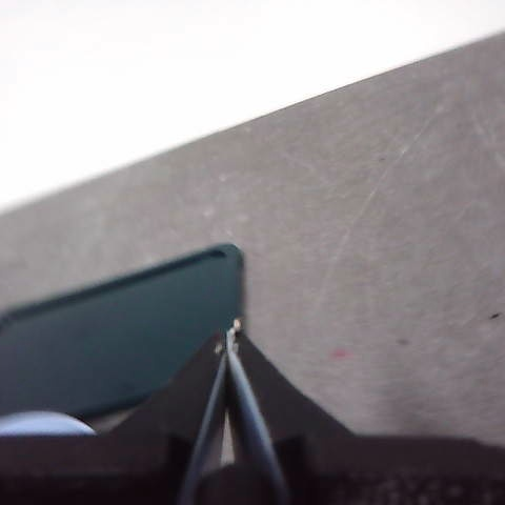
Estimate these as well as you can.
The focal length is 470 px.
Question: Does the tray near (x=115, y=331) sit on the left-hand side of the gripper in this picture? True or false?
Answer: True.

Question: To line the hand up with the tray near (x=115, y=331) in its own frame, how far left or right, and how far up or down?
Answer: Left by 9.1 centimeters, down by 12.7 centimeters.

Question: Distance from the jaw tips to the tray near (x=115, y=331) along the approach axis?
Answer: 22.9 centimeters.

